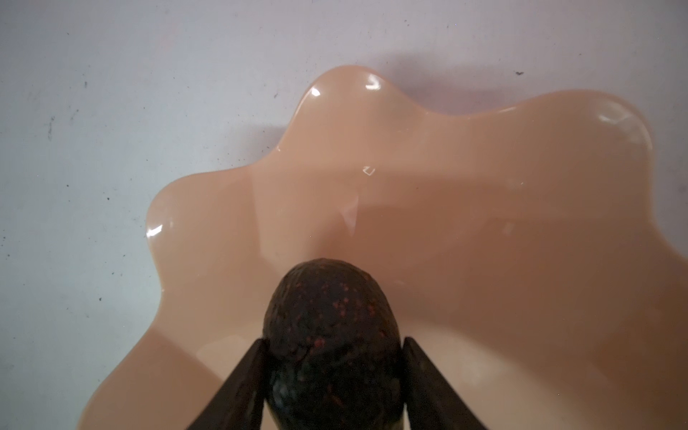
camera depth of the spot at (292,187): 130 millimetres
camera depth of the spot at (264,14): 200 millimetres
camera depth of the spot at (153,66): 215 millimetres
camera depth of the spot at (123,183): 202 millimetres
camera depth of the spot at (249,184): 124 millimetres
camera depth of the spot at (68,294): 196 millimetres
